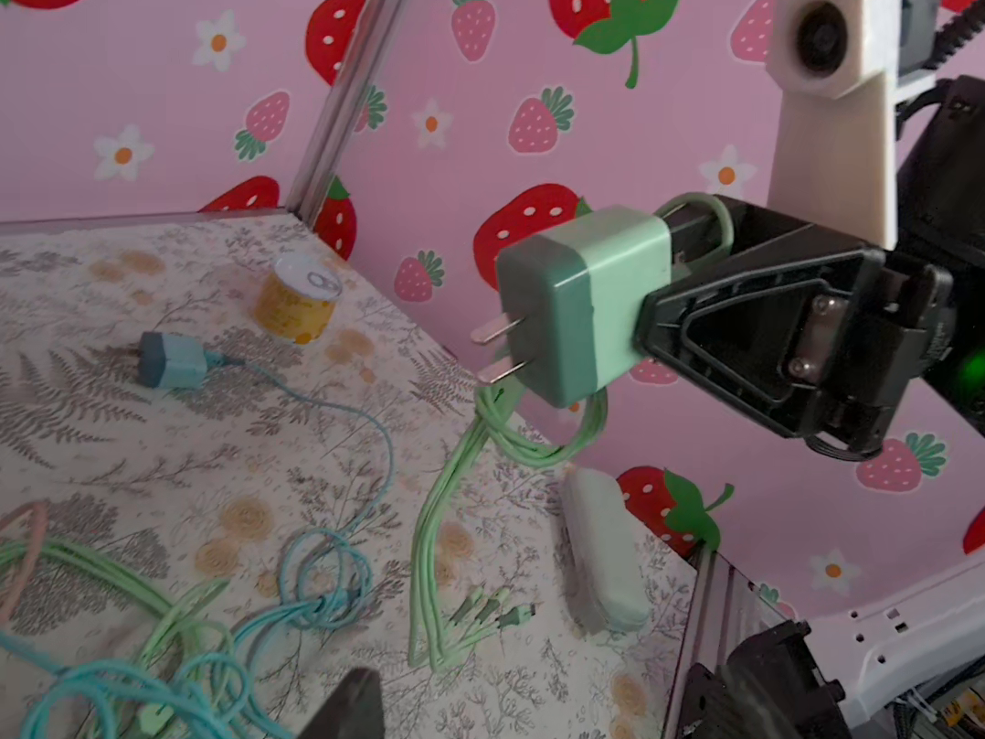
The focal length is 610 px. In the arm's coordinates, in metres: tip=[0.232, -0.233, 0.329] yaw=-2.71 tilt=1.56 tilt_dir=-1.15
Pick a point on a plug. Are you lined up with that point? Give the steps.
Plug: pixel (581, 304)
Where the gripper would land if lowered vertically: below the picture
Error right in the picture: about -0.003 m
Error up in the picture: about 0.089 m
Picture right, in the arm's axes = (cos(yaw), sin(yaw)) = (cos(-2.71), sin(-2.71)) = (-0.908, -0.418)
Picture up, in the arm's axes = (-sin(yaw), cos(yaw)) = (0.418, -0.908)
Move = error right * picture right + error up * picture up = -0.003 * (-0.908, -0.418) + 0.089 * (0.418, -0.908) = (0.040, -0.080) m
Target = tip + move = (0.232, -0.233) + (0.040, -0.080) = (0.272, -0.313) m
Distance to move = sqrt(0.040^2 + (-0.080)^2) = 0.089 m
Lined up (within 0.02 m)? 0.089 >= 0.02, so no
